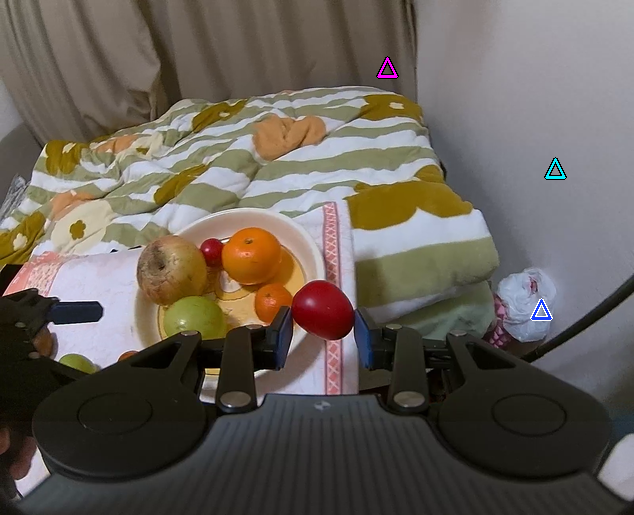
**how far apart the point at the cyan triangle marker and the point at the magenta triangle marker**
1.001 metres

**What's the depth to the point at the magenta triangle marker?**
1.151 metres

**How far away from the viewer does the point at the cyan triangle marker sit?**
0.421 metres

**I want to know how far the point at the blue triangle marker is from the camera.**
0.478 metres

